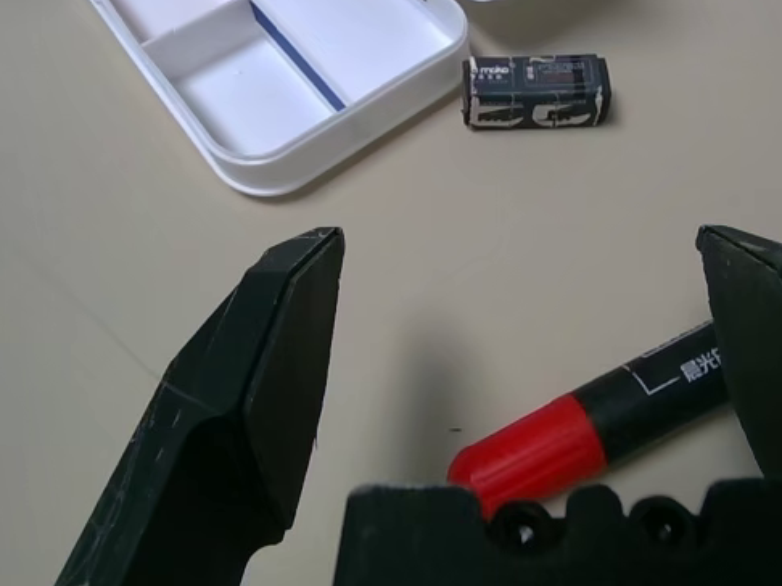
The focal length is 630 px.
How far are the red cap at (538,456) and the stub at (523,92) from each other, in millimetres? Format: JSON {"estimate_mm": 98}
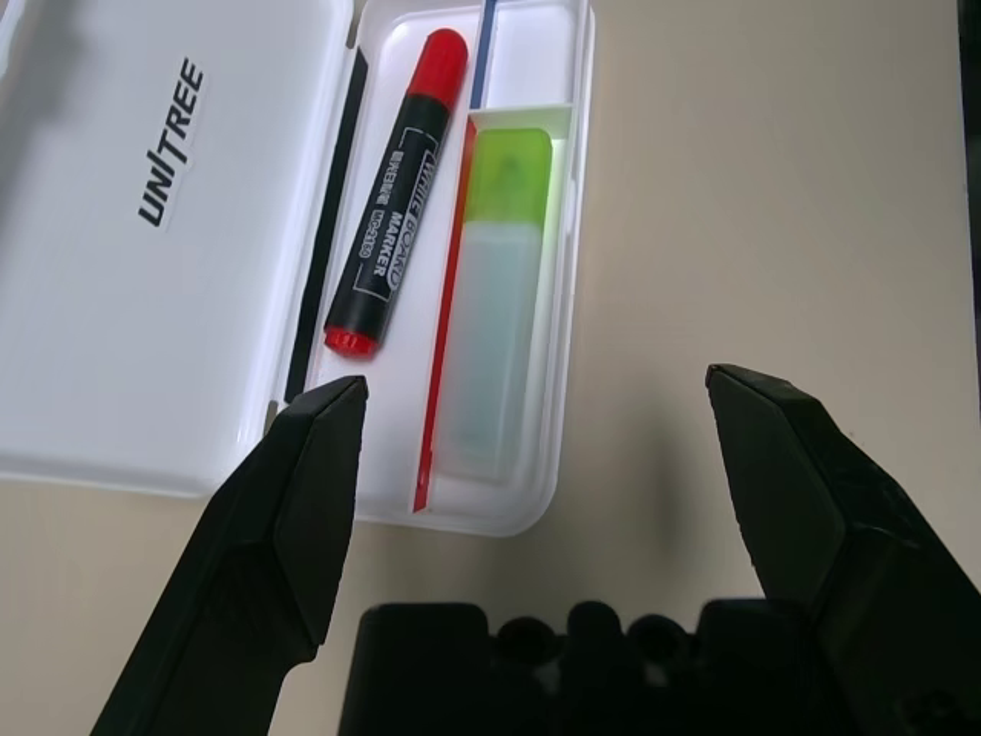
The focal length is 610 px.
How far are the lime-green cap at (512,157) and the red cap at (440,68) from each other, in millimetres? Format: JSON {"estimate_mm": 48}
